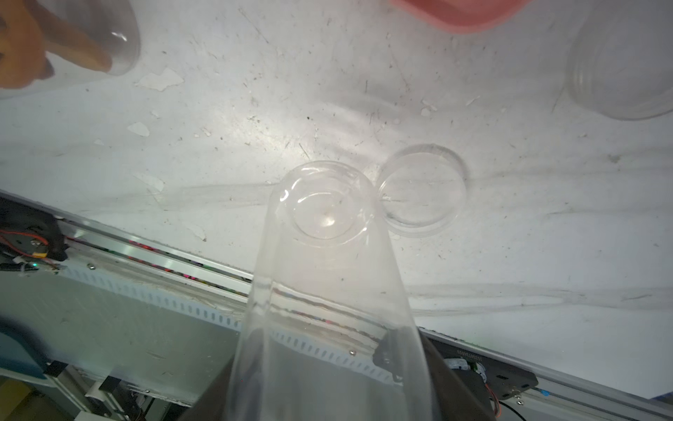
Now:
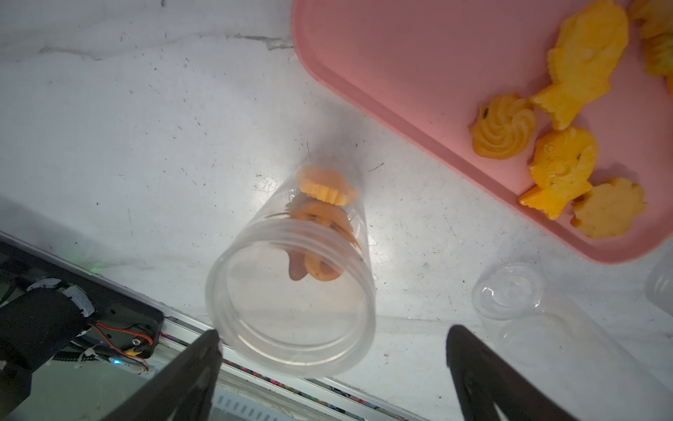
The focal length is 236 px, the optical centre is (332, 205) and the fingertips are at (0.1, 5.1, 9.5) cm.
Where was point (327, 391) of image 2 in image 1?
[239, 282]
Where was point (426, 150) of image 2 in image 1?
out of view
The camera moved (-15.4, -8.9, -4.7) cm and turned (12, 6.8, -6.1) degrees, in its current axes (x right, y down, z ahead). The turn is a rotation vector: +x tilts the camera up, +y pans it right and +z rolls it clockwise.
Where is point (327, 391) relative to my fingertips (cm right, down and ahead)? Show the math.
Same point in image 1: (239, 282)
Lens distortion: small
With the camera's turn undone = (239, 282) rotated by (-12, -6.8, 6.1) degrees = (182, 334)
Disparity in x = 182 - 327 = -145 px
Pixels from centre = 182 - 332 = -150 px
Depth = (focal length * move right - pixels from centre * move ahead) / disparity = (236 * (-15.4) - (-150) * (-4.7)) / (-145) = (-3634.4 - 705) / (-145) = -4339.4 / (-145) = 29.9 cm
Right of the camera: about -0.6 cm
Down from the camera: about 22.0 cm
Offset = (right, down, depth) - fingertips = (-0.6, 22.0, 29.9) - (0.1, 5.1, 9.5) = (-0.7, 16.9, 20.4) cm
Between the fingers? no
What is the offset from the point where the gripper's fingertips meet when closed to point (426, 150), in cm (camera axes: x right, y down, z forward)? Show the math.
Same point in image 1: out of view, so can't triangulate
Depth: about 16.6 cm
Right of the camera: about 6.6 cm
Down from the camera: about -3.6 cm
Offset = (right, down, depth) - fingertips = (6.6, -3.6, 16.6) - (0.1, 5.1, 9.5) = (6.5, -8.7, 7.1) cm
Between the fingers? no
